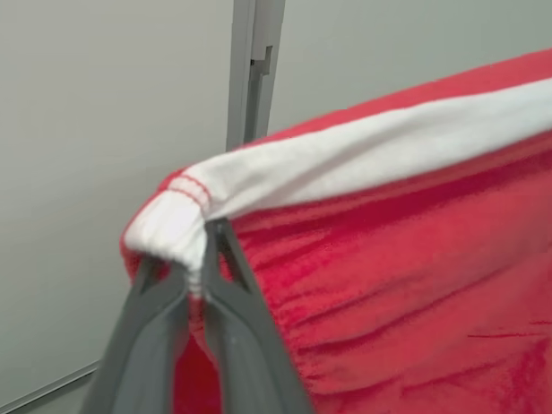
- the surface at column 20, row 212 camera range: 41 centimeters
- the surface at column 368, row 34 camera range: 56 centimeters
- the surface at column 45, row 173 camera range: 40 centimeters
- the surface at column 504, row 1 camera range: 68 centimeters
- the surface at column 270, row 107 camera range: 54 centimeters
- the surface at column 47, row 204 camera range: 43 centimeters
